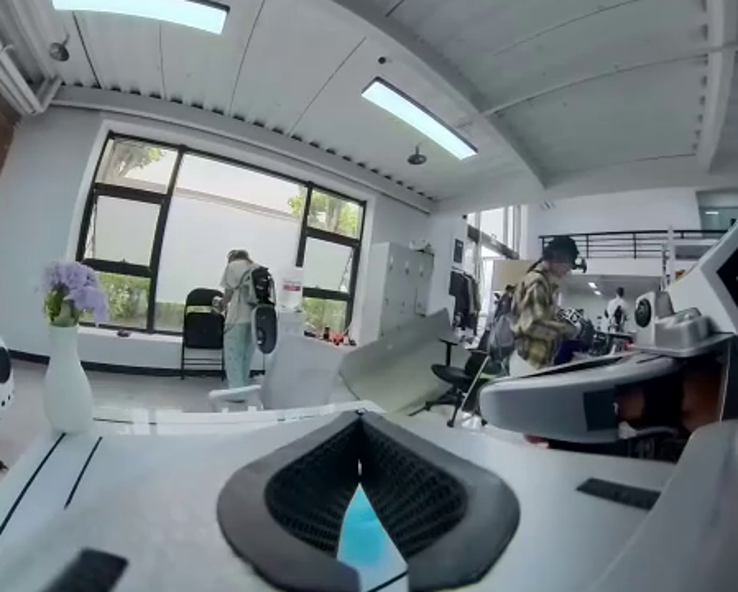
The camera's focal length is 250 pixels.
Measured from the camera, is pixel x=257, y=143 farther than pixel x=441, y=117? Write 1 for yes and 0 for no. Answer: 1
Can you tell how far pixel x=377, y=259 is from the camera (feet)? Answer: 11.0ft.
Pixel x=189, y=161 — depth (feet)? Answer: 7.6ft.
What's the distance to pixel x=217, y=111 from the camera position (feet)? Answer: 6.7ft.
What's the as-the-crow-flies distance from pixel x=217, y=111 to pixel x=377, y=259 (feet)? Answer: 8.7ft.
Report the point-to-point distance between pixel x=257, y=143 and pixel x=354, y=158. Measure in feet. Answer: 4.1ft.
